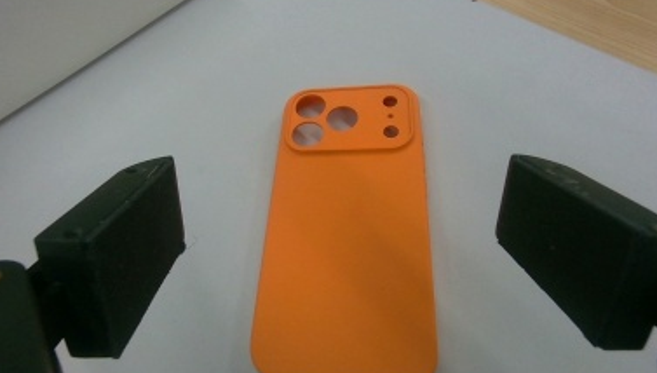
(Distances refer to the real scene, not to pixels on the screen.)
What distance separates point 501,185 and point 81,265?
7.05 inches

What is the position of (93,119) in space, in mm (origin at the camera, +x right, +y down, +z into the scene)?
(-159, -45, 248)

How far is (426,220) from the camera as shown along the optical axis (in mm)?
173

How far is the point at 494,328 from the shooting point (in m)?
0.157

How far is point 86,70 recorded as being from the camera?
0.274 m

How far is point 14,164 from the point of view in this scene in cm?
23.7

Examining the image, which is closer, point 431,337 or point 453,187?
point 431,337

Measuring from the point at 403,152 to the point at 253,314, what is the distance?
0.105m

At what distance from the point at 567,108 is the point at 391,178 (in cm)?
10.6

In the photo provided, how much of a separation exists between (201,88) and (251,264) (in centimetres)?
13.2

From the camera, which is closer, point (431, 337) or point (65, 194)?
point (431, 337)

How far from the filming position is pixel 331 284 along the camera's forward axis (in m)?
0.164

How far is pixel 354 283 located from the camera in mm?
163

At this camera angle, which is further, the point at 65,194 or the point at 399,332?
the point at 65,194

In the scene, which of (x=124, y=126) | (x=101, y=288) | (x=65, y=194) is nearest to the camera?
(x=101, y=288)

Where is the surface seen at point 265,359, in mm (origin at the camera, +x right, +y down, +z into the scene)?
(-26, 70, 153)

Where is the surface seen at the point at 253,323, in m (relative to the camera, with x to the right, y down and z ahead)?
(-0.032, 0.058, 0.161)

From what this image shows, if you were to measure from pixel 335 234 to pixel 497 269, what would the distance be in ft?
0.238

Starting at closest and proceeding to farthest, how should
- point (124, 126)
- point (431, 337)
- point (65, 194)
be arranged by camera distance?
point (431, 337), point (65, 194), point (124, 126)

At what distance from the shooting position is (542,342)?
153mm

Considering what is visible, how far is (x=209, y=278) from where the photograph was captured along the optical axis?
18.2 centimetres

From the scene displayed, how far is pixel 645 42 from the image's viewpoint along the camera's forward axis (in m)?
0.247

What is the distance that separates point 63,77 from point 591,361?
345mm
